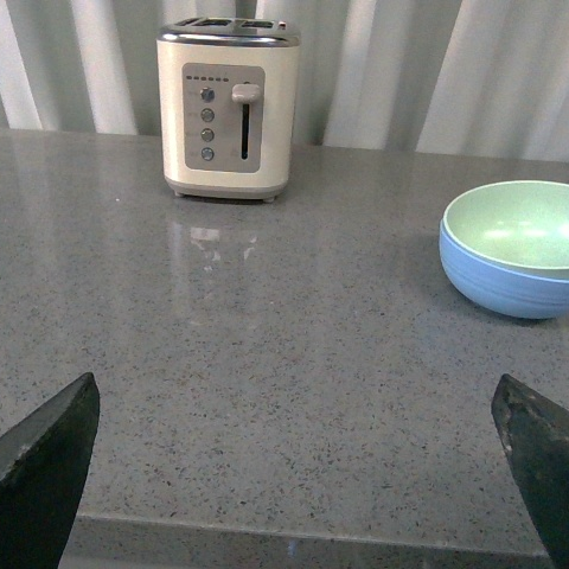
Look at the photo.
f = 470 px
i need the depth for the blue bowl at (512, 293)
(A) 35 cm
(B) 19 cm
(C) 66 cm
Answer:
A
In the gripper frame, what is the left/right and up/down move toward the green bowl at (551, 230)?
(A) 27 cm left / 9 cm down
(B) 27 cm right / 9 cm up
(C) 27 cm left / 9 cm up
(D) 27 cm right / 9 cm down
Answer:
D
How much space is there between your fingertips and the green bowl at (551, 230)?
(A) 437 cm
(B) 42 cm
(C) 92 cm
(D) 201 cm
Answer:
B
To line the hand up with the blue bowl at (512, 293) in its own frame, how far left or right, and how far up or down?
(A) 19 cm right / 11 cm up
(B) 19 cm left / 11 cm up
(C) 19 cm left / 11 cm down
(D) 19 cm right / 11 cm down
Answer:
D
